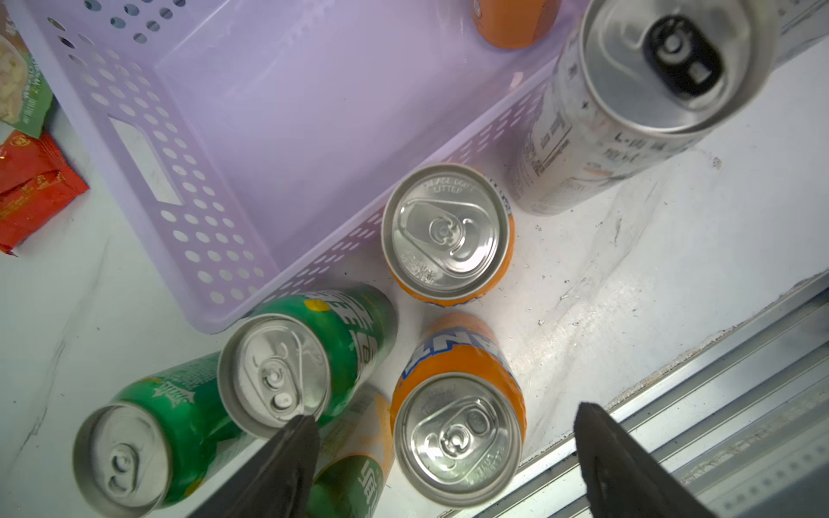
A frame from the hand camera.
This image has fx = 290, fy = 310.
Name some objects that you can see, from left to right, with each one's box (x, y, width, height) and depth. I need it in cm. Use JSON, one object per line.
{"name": "purple plastic basket", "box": [6, 0, 581, 333], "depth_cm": 24.4}
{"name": "green soda can", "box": [73, 352, 180, 166], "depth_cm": 13.8}
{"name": "green soda can", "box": [218, 284, 179, 155], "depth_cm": 13.1}
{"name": "green soda can", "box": [306, 386, 88, 132], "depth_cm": 16.8}
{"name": "orange soda can", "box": [381, 163, 134, 143], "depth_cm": 11.8}
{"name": "orange soda can", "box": [390, 313, 137, 195], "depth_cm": 11.8}
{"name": "orange soda can", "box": [472, 0, 89, 49], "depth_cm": 19.8}
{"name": "white beverage can", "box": [507, 0, 271, 215], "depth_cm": 8.3}

